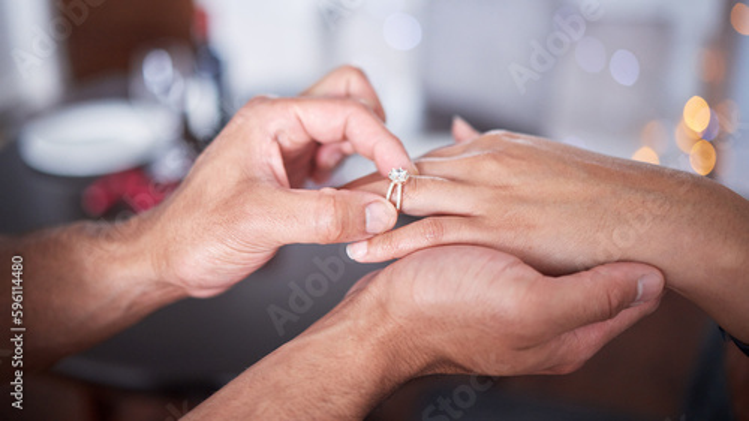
How long is the white plate located at [96, 137] from one end to the other, in feet? Leave out the unit.
0.9
Estimate depth: the white plate located at [96, 137]. Answer in feet. Leave out the unit.
4.1
